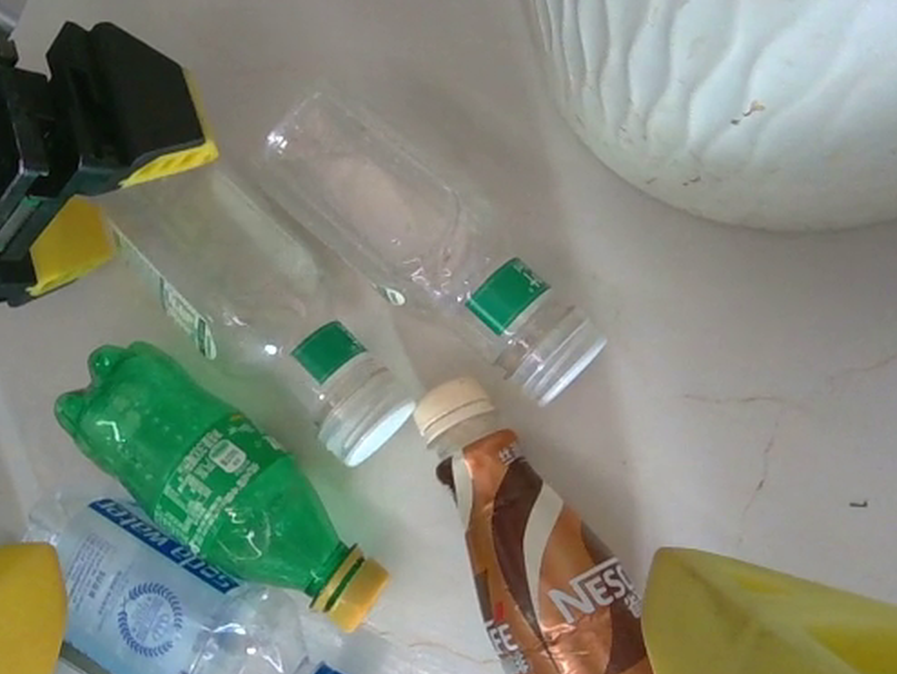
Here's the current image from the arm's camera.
- Which side of the gripper, from the camera's view, would an incorrect description put the blue-labelled bottle at (158, 618) on, right or left?
= right
- When passing the brown bottle at (549, 591) over to the green bottle at (204, 473), does the object travel rightward in the photo?
= no
- If the image is turned a quarter turn counterclockwise, does the green bottle at (204, 473) end up lower or higher than the brown bottle at (549, 591)?
= lower
